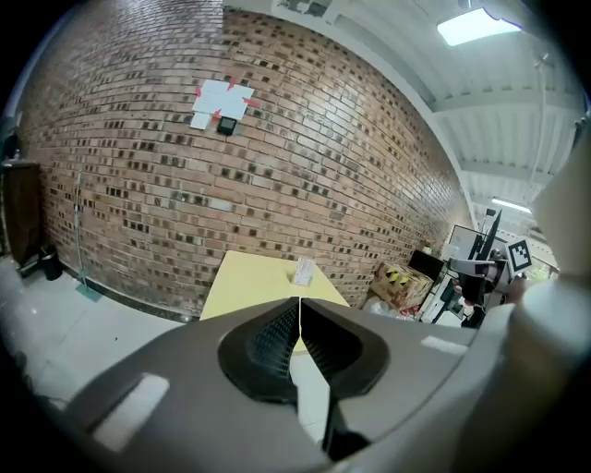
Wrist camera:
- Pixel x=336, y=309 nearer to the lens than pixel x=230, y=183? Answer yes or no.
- yes
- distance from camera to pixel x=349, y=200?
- 951 millimeters
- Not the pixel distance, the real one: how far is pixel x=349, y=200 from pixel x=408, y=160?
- 817 millimeters
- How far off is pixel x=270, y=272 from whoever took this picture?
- 707 millimeters
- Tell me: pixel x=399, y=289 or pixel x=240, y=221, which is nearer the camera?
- pixel x=240, y=221
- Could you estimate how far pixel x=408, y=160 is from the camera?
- 1020 millimeters
